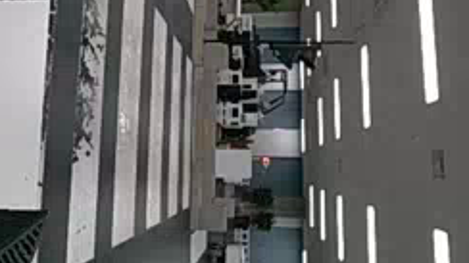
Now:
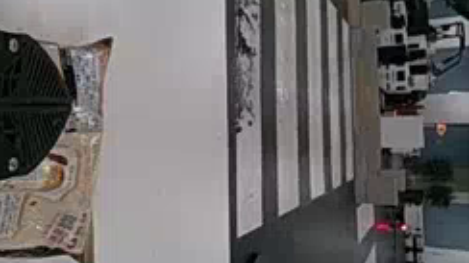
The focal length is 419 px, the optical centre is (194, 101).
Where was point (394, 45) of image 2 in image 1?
[231, 84]
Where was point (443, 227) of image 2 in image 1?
[264, 249]
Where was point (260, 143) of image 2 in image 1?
[97, 173]
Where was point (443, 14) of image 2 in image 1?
[271, 61]
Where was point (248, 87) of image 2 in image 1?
[89, 117]
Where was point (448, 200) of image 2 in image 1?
[270, 225]
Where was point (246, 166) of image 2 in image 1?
[81, 196]
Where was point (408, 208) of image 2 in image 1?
[237, 233]
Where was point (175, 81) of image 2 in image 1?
out of view
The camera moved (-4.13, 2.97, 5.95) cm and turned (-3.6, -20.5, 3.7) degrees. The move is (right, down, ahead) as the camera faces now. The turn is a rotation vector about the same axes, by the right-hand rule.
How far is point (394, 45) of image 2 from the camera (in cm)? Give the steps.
Same point in image 1: (231, 84)
Lens distortion: small
With the camera's turn undone = (231, 84) rotated by (3.6, 20.5, -3.7) degrees = (393, 46)
Disparity in x = 393 - 394 = -1 px, too small to triangulate
Depth ≈ 847.8 cm
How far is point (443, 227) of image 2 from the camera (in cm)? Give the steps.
Same point in image 1: (264, 249)
Lens distortion: small
With the camera's turn undone = (264, 249) rotated by (3.6, 20.5, -3.7) degrees = (443, 228)
Disparity in y = 228 - 227 = 1 px, too small to triangulate
Depth ≈ 1236.2 cm
